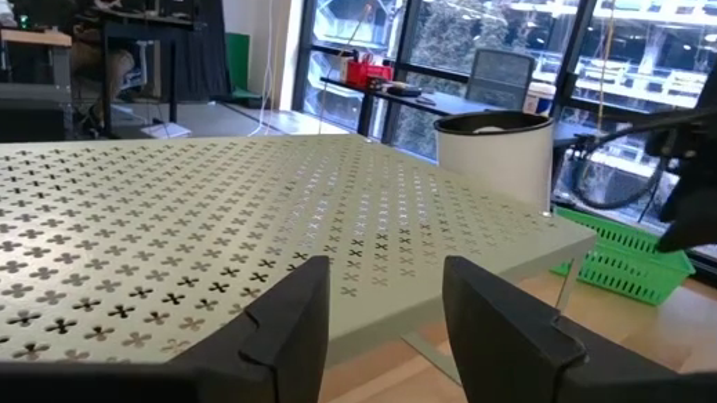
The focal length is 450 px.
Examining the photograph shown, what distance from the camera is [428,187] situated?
1.000 ft

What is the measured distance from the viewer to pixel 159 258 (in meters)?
0.167

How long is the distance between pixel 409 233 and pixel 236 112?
4.505 meters

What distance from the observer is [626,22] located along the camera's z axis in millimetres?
2924

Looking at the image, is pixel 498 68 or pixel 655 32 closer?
pixel 655 32

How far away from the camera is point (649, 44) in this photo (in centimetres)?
284.3

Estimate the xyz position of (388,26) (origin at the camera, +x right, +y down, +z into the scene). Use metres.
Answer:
(0.272, -1.587, 4.057)

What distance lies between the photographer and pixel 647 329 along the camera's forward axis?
18.84 inches

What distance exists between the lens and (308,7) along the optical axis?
15.697 ft

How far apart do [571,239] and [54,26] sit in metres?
3.340

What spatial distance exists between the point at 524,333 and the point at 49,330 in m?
0.128

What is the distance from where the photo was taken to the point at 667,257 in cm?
56.2

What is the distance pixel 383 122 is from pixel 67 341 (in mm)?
4285

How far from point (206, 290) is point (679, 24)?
135.26 inches

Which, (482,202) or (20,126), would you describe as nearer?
(482,202)

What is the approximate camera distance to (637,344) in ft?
1.474

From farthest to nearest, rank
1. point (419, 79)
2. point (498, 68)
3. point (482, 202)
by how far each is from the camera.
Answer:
point (419, 79) → point (498, 68) → point (482, 202)

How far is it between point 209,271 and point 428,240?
10.7 centimetres

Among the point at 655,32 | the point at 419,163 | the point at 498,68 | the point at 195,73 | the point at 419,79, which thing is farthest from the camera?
the point at 195,73

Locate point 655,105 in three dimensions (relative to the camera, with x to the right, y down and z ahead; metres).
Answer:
(1.876, -0.608, 2.863)

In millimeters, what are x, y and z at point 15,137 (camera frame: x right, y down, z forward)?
(-1716, -321, 2159)

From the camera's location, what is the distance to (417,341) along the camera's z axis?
0.390 metres

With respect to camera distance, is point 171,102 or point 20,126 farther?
point 171,102
